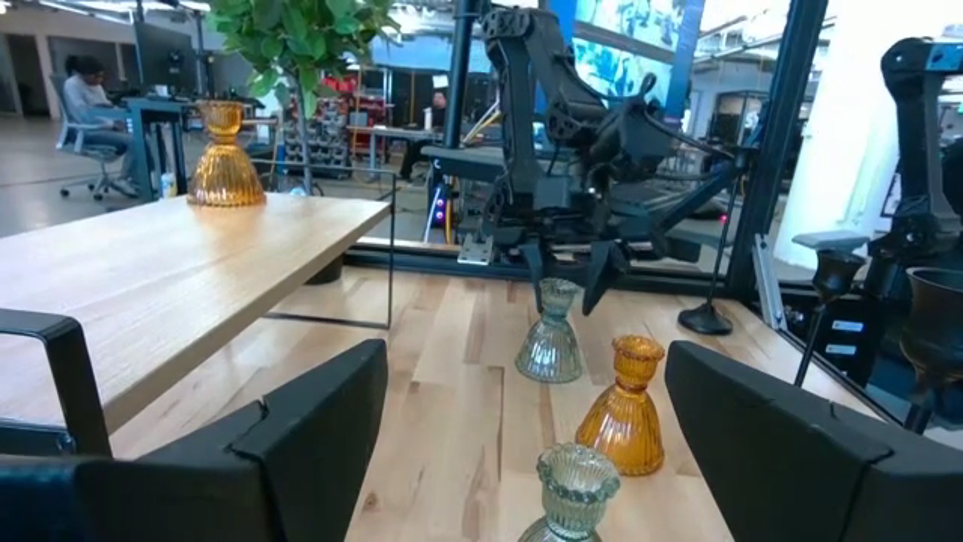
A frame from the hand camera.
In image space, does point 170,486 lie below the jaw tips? yes
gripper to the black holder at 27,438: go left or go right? left
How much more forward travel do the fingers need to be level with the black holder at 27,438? 1.7 inches
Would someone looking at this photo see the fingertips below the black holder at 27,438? no
